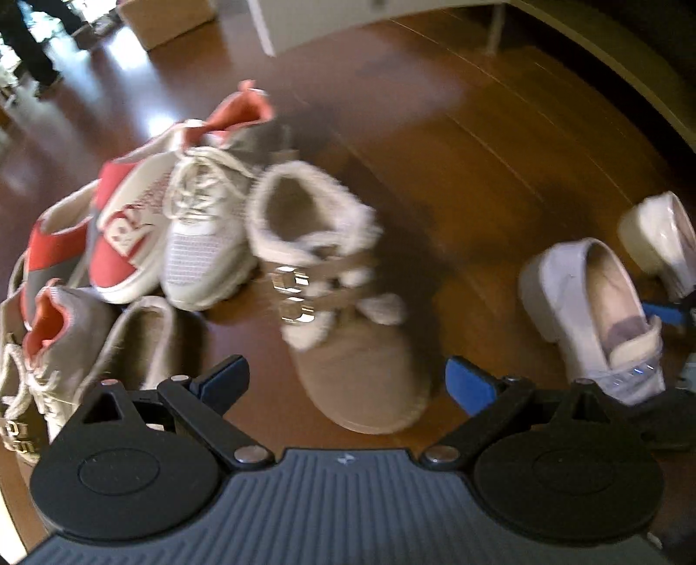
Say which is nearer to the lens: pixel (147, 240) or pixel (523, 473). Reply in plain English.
The nearer to the camera, of pixel (147, 240) and pixel (523, 473), is pixel (523, 473).
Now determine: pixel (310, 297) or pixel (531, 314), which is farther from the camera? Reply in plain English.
Of pixel (310, 297) and pixel (531, 314), the camera is farther from pixel (531, 314).
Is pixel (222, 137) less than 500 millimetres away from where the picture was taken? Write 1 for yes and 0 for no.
1
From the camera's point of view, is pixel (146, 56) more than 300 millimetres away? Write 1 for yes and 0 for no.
1
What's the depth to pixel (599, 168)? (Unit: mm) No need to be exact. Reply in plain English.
The z-distance from the camera to pixel (599, 168) is 329 millimetres.
